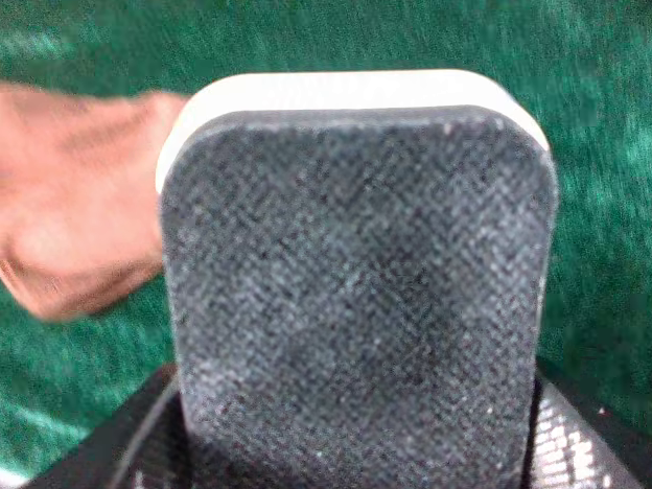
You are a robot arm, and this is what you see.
Out of pixel x=62, y=200 and the board eraser at pixel x=355, y=285, closest to the camera is the board eraser at pixel x=355, y=285.
The segment joining the green worktop at pixel x=612, y=150 and the board eraser at pixel x=355, y=285 has a length of 254 mm.
The camera is separated from pixel x=563, y=50 by 289 mm.
